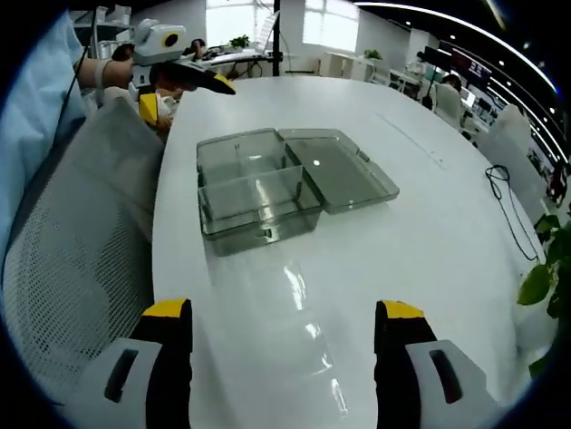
measured distance the box near x=256, y=190 to the spot at x=179, y=175 (cm) = 15.0
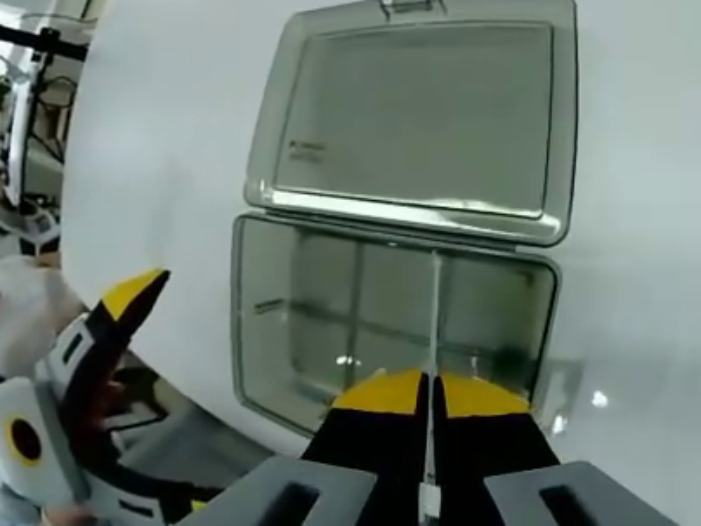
measured distance the box near x=294, y=323 to the divider near x=436, y=306 (cm) = 9.8
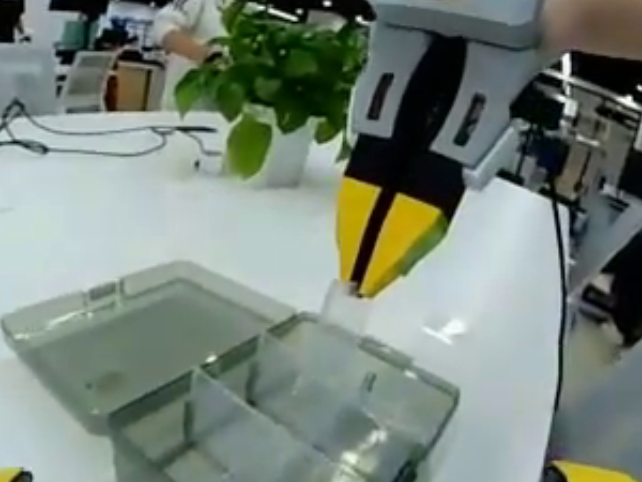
measured distance the spot at x=317, y=114 to the spot at x=632, y=446 (cm) = 61.2
